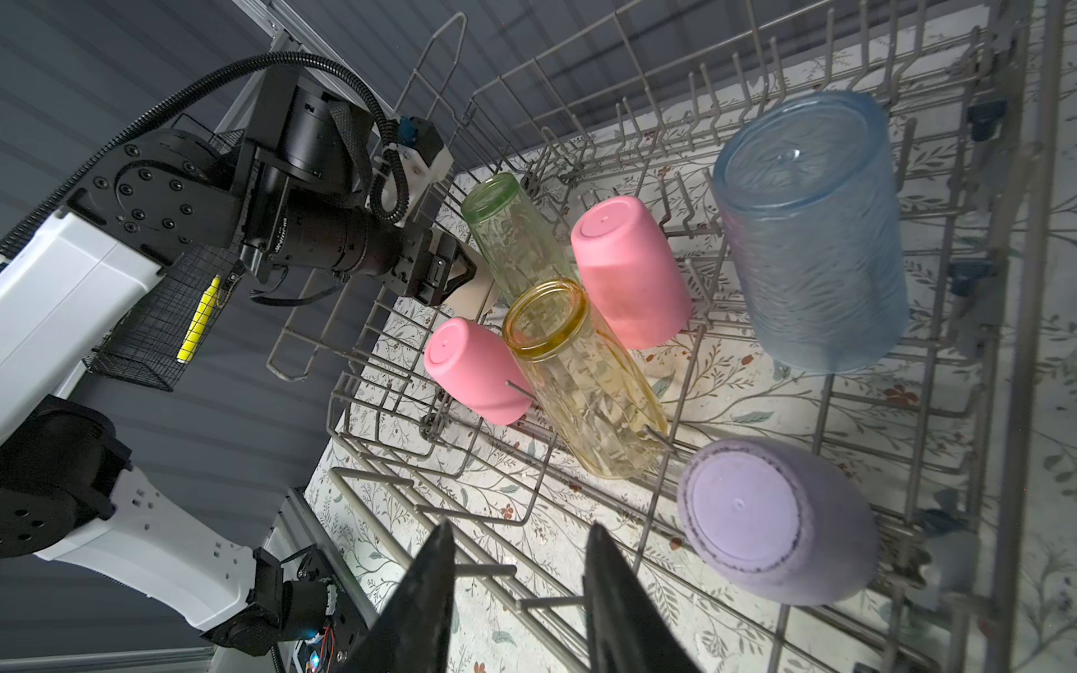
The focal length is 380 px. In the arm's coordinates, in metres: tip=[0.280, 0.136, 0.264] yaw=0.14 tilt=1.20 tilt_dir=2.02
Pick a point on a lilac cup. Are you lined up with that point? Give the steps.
Lilac cup: pixel (774, 525)
Spot straight below the gripper: (743, 590)
Error right in the picture ≈ 0.046 m
Error up in the picture ≈ 0.013 m
Picture right, in the arm's axes = (cos(yaw), sin(yaw)) = (cos(0.14), sin(0.14)) = (0.990, 0.140)
Picture up, in the arm's axes = (-sin(yaw), cos(yaw)) = (-0.140, 0.990)
Move = error right * picture right + error up * picture up = 0.046 * (0.990, 0.140) + 0.013 * (-0.140, 0.990) = (0.044, 0.019) m
New position = tip + move = (0.280, 0.136) + (0.044, 0.019) = (0.324, 0.155) m
Distance to move = sqrt(0.044^2 + 0.019^2) = 0.048 m
Lined up (within 0.02 m)? 0.048 >= 0.02, so no
